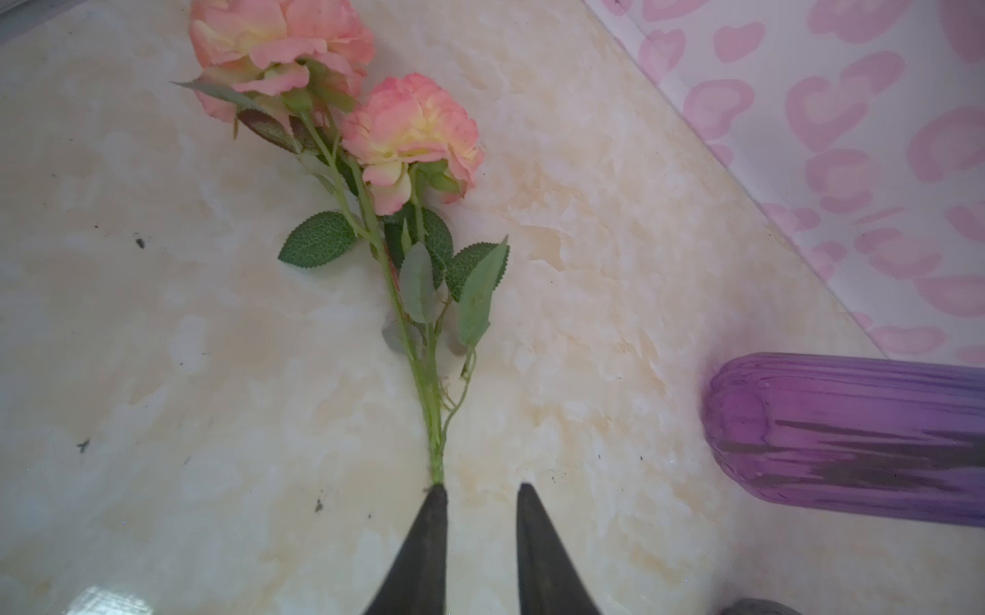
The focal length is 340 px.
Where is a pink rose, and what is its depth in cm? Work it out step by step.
Location: (412, 124)
Edges: (365, 166), (467, 115)
Span in the image = √((467 - 365)² + (166 - 115)²) = 114 px
Real span ≈ 5.7 cm
Distance from the camera = focal length · real span / span in the image = 340 · 5.7 / 114 = 17.0 cm
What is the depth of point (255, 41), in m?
0.14
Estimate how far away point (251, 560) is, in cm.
15.6
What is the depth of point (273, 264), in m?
0.18
